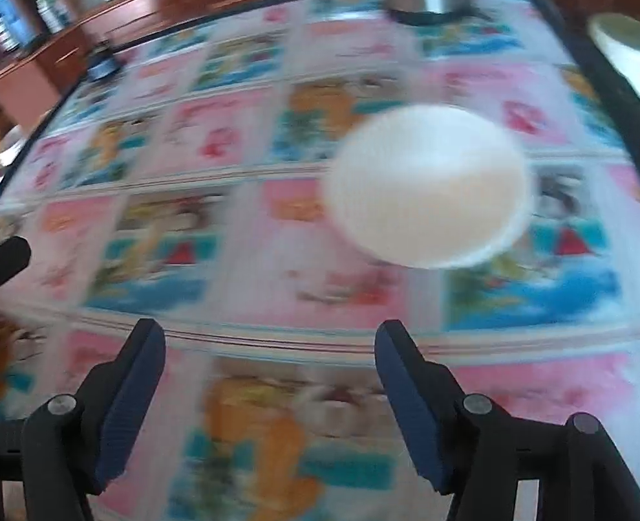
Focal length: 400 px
Where in the image can you see any white bowls?
Answer:
<428, 184>
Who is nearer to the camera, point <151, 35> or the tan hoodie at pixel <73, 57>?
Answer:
not in the image
Pick the farther one: point <163, 212> or point <192, 275>.
Answer:
point <163, 212>
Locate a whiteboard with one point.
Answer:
no whiteboard in this image
Tell me how far into the scene point <249, 164> sits, measured from the camera.
Answer:
33.8 centimeters
